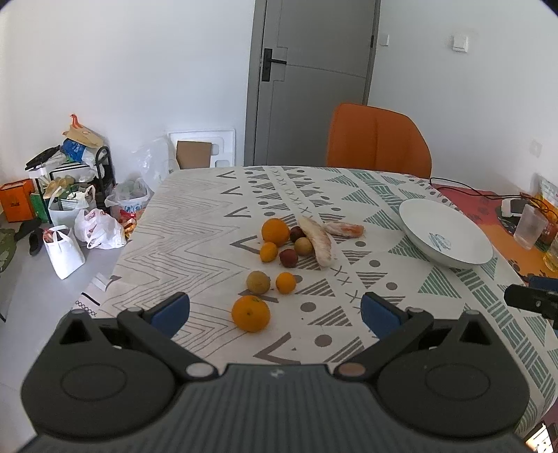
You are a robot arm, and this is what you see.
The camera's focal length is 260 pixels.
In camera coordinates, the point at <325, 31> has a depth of 1345 millimetres.
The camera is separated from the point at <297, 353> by 236 millimetres.
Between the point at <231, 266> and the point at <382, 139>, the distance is 848 millimetres.
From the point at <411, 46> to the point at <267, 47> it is 905 millimetres.
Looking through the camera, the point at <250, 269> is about 329 millimetres away.
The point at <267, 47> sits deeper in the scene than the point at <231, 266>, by 1032 millimetres.
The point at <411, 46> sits 1098 millimetres from the camera.
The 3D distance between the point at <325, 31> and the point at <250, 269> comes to 1774 millimetres.
